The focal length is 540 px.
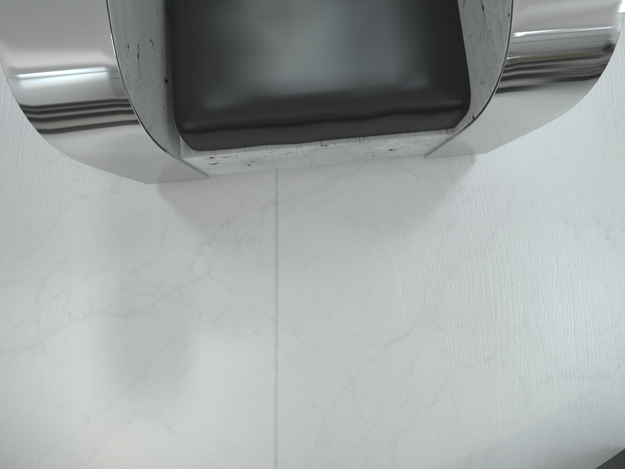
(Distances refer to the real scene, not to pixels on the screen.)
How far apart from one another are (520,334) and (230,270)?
729mm

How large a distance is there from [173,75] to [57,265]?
0.67 m

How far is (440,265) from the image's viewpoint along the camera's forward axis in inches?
52.3

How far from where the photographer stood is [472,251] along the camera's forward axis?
1.33 metres

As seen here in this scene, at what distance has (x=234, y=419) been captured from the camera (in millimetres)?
1318

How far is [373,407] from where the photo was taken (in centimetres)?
132

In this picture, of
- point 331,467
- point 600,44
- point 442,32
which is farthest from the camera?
point 331,467

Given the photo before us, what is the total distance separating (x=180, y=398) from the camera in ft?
4.33

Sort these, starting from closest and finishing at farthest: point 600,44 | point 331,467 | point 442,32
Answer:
point 600,44 < point 442,32 < point 331,467

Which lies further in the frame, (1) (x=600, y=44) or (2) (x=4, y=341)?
(2) (x=4, y=341)

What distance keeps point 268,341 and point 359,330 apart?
0.22 meters

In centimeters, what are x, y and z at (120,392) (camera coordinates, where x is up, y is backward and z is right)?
(-43, -132, -47)

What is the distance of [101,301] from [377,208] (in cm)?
71

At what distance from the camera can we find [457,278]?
1328mm

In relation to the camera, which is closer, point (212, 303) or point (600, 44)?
point (600, 44)

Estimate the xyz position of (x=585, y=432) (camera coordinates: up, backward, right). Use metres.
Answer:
(-0.52, -1.32, 0.66)

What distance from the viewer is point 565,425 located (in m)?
1.32

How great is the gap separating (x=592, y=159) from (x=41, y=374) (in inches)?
57.1

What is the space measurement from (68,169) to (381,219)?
2.57 feet

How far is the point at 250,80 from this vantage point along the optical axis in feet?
2.96

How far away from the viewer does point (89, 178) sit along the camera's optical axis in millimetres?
1336

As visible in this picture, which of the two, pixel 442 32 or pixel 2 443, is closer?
pixel 442 32

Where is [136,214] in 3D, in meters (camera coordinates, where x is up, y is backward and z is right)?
(0.01, -1.33, -0.43)
